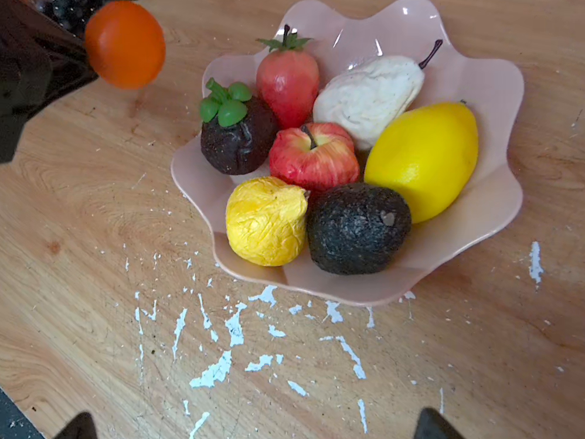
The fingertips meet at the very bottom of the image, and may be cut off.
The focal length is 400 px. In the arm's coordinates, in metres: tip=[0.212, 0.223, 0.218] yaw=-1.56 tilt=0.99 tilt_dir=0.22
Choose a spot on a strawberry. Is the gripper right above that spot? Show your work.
Strawberry: pixel (287, 71)
Going straight down, the gripper lands at: (345, 428)
Error right in the picture ≈ -0.009 m
Error up in the picture ≈ 0.231 m
Picture right, in the arm's axes = (cos(yaw), sin(yaw)) = (cos(-1.56), sin(-1.56)) = (0.011, -1.000)
Picture up, in the arm's axes = (-sin(yaw), cos(yaw)) = (1.000, 0.011)
Move = error right × picture right + error up × picture up = -0.009 × (0.011, -1.000) + 0.231 × (1.000, 0.011) = (0.231, 0.012) m
Target = tip + move = (0.212, 0.223) + (0.231, 0.012) = (0.443, 0.235) m
Length of the move = √(0.231² + 0.012²) = 0.231 m
Lined up (within 0.02 m)? 0.231 ≥ 0.02, so no
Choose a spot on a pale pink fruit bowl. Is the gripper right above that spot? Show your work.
Pale pink fruit bowl: pixel (404, 29)
Going straight down, the gripper lands at: (345, 428)
Error right in the picture ≈ 0.086 m
Error up in the picture ≈ 0.272 m
Picture right, in the arm's axes = (cos(yaw), sin(yaw)) = (cos(-1.56), sin(-1.56)) = (0.011, -1.000)
Picture up, in the arm's axes = (-sin(yaw), cos(yaw)) = (1.000, 0.011)
Move = error right × picture right + error up × picture up = 0.086 × (0.011, -1.000) + 0.272 × (1.000, 0.011) = (0.273, -0.083) m
Target = tip + move = (0.212, 0.223) + (0.273, -0.083) = (0.485, 0.140) m
Length of the move = √(0.273² + (-0.083)²) = 0.285 m
Lined up (within 0.02 m)? 0.285 ≥ 0.02, so no
